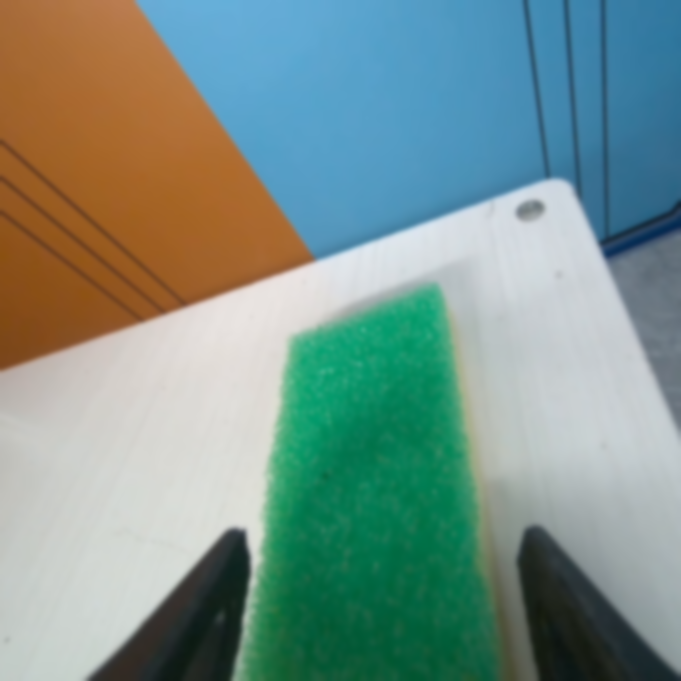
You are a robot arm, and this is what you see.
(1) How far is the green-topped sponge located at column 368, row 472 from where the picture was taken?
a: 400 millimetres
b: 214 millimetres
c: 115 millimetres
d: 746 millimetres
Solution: c
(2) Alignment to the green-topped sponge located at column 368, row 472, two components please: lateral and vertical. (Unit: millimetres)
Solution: left by 5 millimetres and up by 0 millimetres
